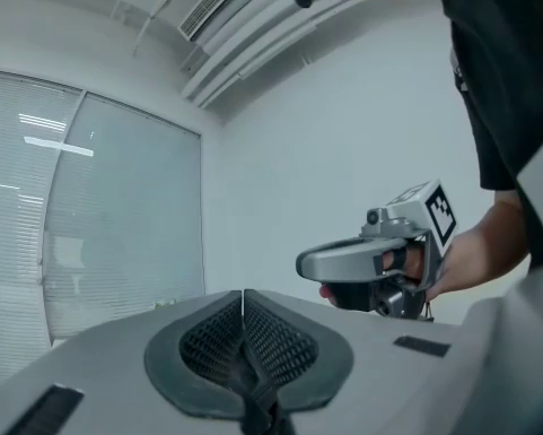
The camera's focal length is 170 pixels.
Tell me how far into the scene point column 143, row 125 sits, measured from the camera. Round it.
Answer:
about 96 cm
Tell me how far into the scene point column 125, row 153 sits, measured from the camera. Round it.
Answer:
about 85 cm
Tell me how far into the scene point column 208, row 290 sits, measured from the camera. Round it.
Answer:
about 124 cm
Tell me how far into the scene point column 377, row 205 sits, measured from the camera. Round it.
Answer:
about 87 cm
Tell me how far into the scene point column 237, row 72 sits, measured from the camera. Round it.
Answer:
about 120 cm
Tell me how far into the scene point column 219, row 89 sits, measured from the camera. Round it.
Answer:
about 132 cm
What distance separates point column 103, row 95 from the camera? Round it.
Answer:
about 68 cm
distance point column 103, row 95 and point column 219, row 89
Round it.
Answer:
about 100 cm
